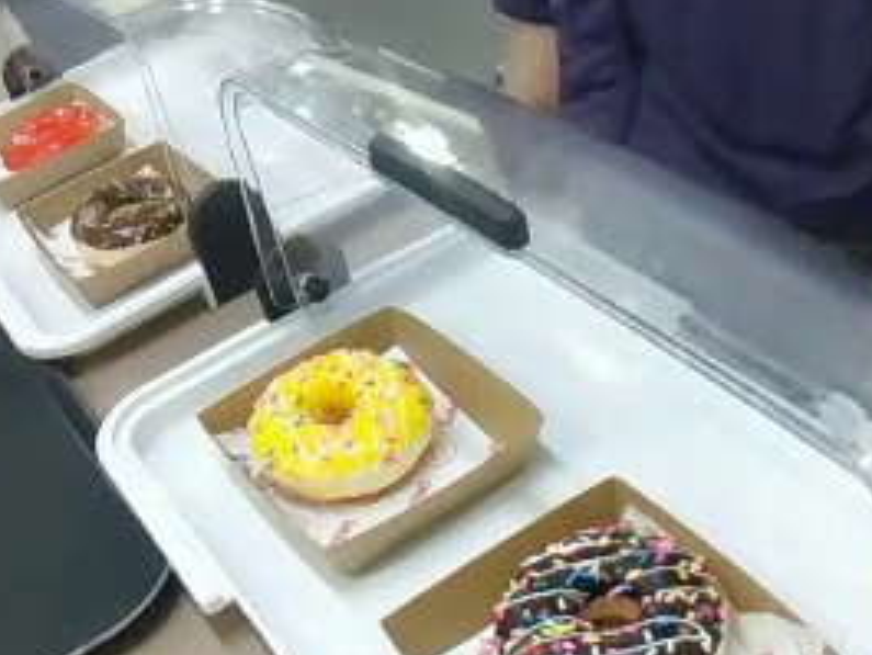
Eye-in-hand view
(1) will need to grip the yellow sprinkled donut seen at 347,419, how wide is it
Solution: 0.095m
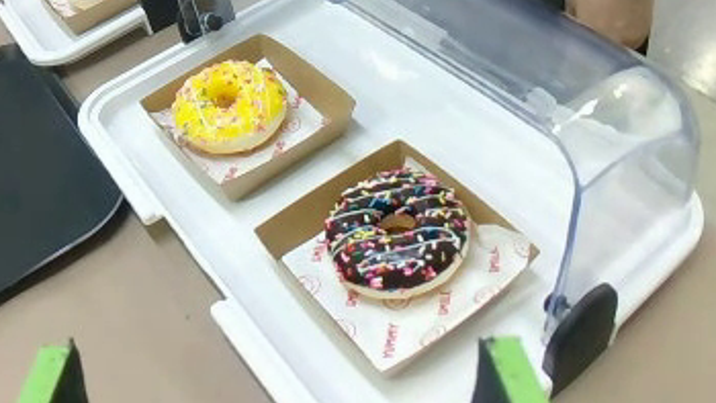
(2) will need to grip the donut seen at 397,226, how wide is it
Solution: 0.088m
